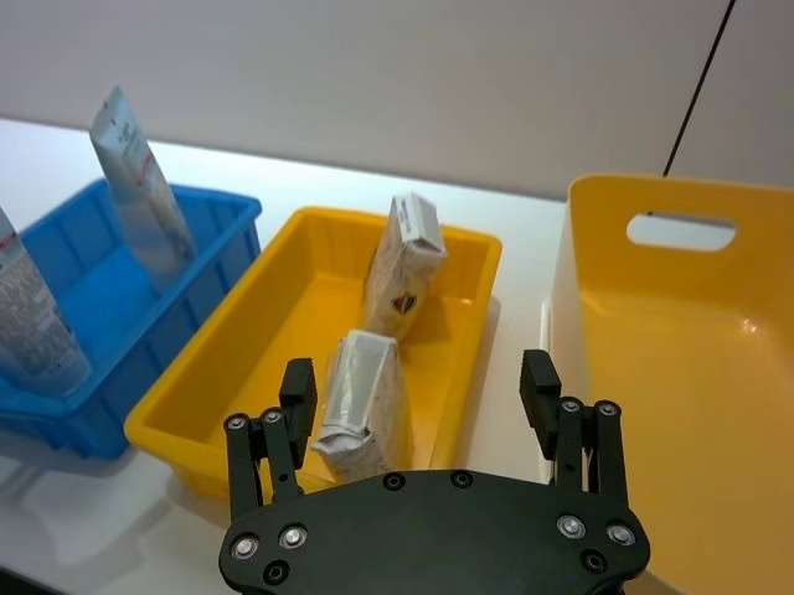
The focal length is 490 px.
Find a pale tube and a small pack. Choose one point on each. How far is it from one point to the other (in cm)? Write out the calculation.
Pale tube: at (138, 180), depth ≈ 34.9 cm
Small pack: at (362, 404), depth ≈ 20.2 cm
Gap in the image plane ≈ 21.6 cm
Depth gap = 34.9 - 20.2 = 14.7 cm
Straight-line distance = √(gap in the image plane² + depth gap²) = √(21.6² + 14.7²) = 26.1 cm
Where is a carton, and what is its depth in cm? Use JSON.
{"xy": [402, 268], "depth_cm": 34.2}
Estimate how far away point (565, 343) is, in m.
0.302
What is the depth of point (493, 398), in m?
0.373
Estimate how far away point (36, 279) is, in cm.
31.3
